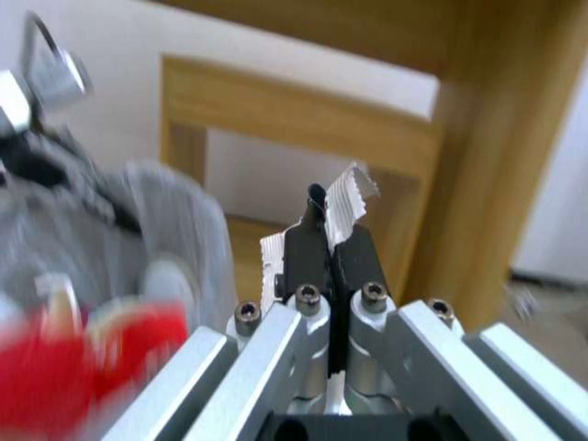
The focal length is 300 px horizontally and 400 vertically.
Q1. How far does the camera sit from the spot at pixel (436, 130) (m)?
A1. 0.566 metres

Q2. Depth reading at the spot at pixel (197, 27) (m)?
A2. 0.903 metres

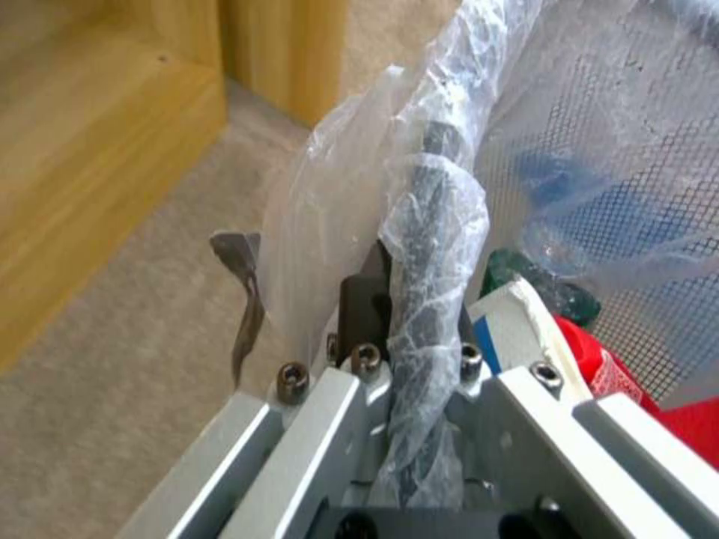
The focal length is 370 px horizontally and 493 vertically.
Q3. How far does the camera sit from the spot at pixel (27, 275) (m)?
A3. 0.375 metres

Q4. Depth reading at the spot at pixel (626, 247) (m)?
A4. 0.192 metres

